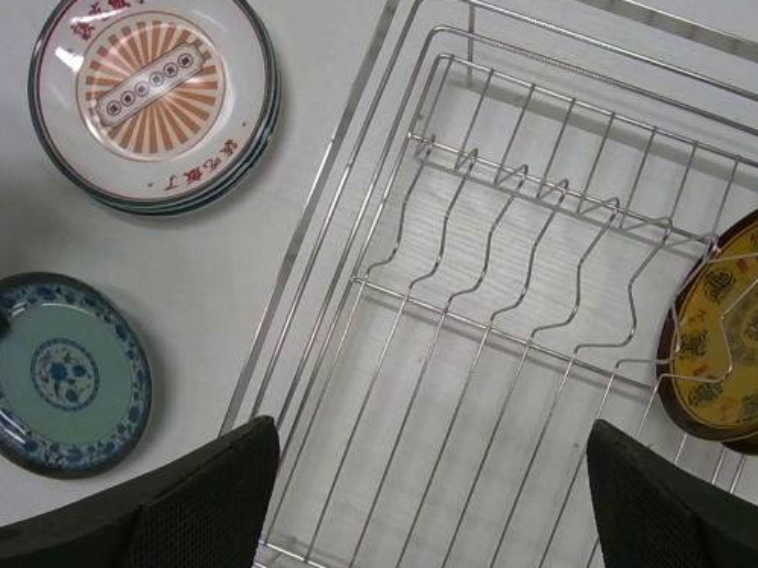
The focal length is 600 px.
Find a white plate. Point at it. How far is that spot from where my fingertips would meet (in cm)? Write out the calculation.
Where the fingertips would meet: pixel (430, 432), depth ≈ 14.9 cm
White plate: pixel (149, 82), depth ≈ 43.1 cm
Forward = object depth − fingertip depth = 43.1 − 14.9 = 28.2 cm
Right of the fingertips ≈ -21.8 cm
Down from the fingertips ≈ -22.4 cm
Straight-line distance = √(forward² + right² + down²) = √(28.2² + (-21.8)² + (-22.4)²) = 42.1 cm
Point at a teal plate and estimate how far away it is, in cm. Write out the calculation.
Location: (58, 388)
Opposite edges: (60, 277), (60, 477)
Apparent size = 477 − 277 = 200 px
Real size ≈ 14.7 cm
Depth = focal length × real size ÷ apparent size = 600 × 14.7 ÷ 200 = 44.1 cm
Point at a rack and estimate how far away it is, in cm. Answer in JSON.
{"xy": [508, 234], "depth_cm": 43.0}
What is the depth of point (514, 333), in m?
0.427
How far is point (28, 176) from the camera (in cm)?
45.1
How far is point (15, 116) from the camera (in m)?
0.453
